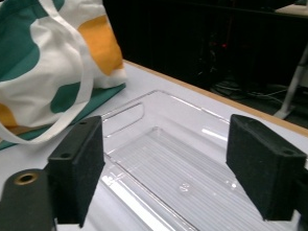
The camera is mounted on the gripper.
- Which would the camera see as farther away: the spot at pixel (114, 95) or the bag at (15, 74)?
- The spot at pixel (114, 95)
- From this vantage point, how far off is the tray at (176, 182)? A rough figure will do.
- 32 cm
